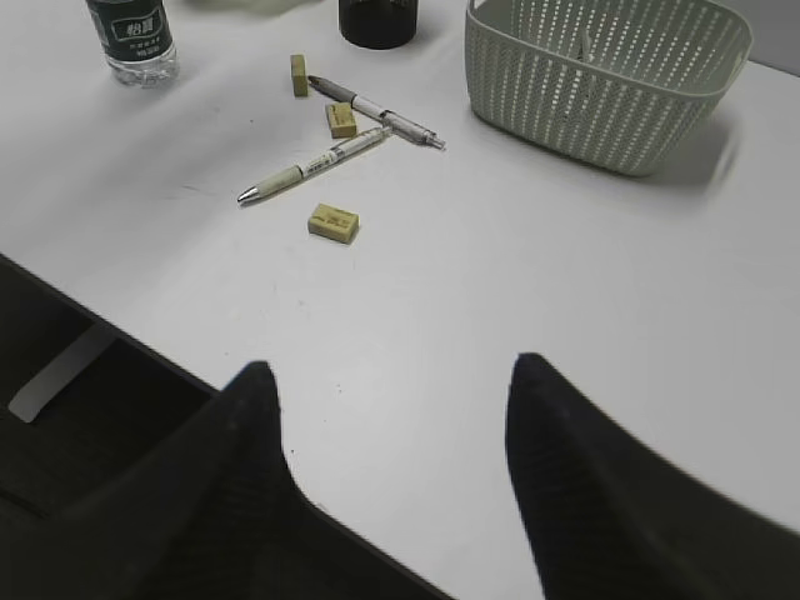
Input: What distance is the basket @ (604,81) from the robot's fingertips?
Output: 15.1 in.
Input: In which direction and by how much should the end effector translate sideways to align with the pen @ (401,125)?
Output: Right 0.5 in.
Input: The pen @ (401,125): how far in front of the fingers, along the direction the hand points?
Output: 16.7 in.
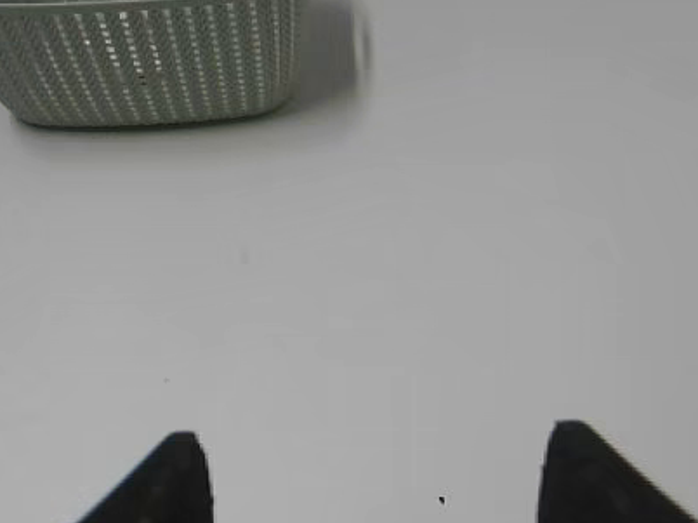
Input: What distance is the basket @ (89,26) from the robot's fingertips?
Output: 15.6 in.
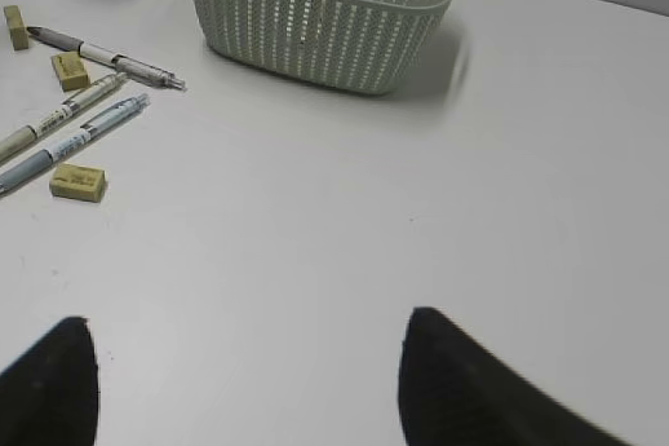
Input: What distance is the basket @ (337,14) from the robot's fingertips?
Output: 15.0 in.
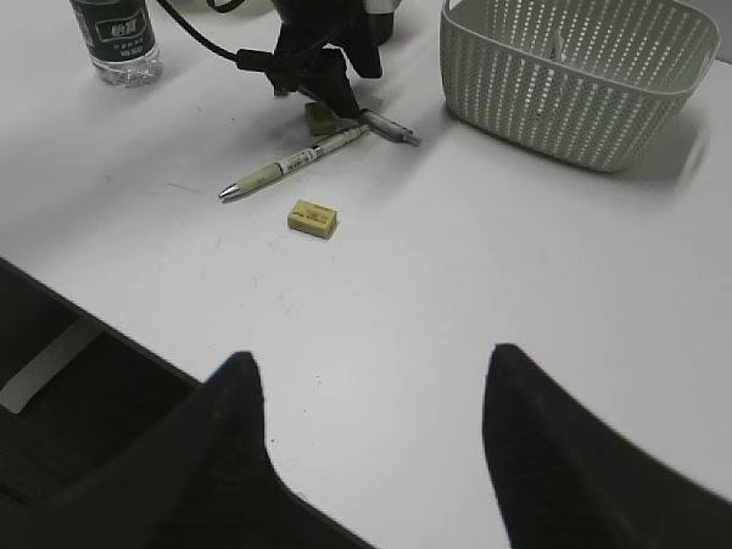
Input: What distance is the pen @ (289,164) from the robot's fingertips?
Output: 15.0 in.
